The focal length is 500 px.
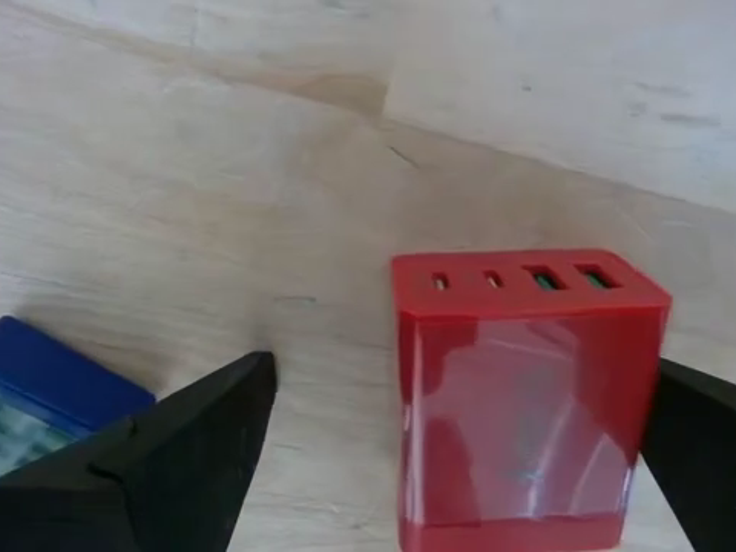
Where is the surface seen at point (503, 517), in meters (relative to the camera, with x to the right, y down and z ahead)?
(0.023, 0.041, 0.082)

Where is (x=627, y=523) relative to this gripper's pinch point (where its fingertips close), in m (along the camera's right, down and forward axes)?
(0.054, 0.047, 0.020)

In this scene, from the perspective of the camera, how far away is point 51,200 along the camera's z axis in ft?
0.29

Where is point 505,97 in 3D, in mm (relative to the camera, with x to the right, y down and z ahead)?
(23, -30, 82)

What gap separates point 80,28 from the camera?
77 mm

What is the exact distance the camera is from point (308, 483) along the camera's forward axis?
117 millimetres

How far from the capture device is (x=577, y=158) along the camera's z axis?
8.7 cm

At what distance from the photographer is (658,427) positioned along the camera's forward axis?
0.09 m

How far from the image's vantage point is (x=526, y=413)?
0.07 m

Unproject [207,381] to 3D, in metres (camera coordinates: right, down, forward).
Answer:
(-0.029, 0.019, 0.091)

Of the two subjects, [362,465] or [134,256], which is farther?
[362,465]

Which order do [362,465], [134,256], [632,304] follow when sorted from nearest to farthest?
[632,304] < [134,256] < [362,465]

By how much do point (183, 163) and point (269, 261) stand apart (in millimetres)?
22

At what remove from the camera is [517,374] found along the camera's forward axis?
73mm

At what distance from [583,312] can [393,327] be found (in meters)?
0.04

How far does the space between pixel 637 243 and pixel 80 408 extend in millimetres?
110

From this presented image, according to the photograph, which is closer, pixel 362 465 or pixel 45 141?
pixel 45 141

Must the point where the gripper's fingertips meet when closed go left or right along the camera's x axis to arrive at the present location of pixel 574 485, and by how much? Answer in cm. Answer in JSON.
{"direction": "right", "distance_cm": 1.8}

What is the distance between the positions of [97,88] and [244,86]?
23mm

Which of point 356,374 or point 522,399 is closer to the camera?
point 522,399

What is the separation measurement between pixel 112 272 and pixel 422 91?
0.210ft

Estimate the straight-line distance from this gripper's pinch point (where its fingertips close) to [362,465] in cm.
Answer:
3.0

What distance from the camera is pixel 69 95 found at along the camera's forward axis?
8.0 centimetres

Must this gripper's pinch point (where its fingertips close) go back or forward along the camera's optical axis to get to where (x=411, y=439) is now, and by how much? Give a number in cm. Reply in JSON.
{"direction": "back", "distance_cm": 3.2}

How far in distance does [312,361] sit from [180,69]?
58mm

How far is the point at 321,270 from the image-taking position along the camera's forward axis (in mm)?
95

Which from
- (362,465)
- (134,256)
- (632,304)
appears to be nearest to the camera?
(632,304)
